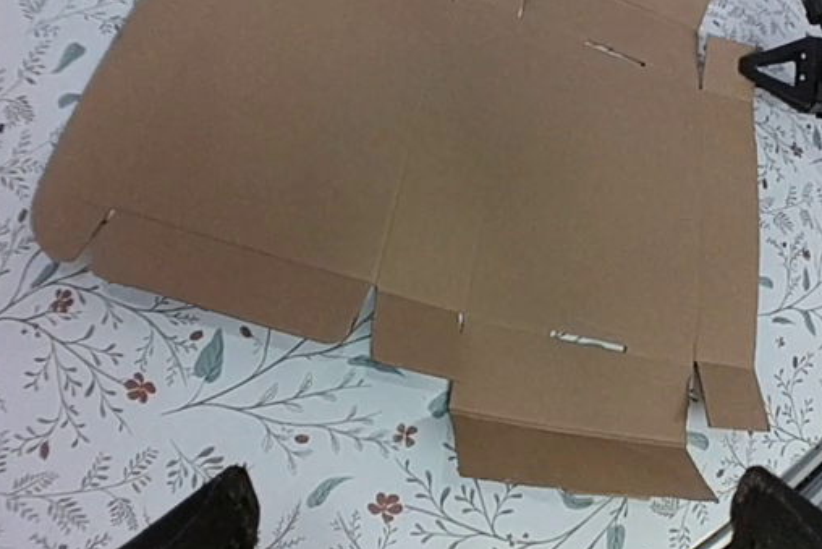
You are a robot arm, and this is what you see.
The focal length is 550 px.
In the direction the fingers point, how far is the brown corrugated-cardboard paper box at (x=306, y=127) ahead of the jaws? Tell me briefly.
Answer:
0.289 m from the fingertips.
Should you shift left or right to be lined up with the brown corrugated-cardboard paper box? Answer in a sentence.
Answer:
It's left for the brown corrugated-cardboard paper box.
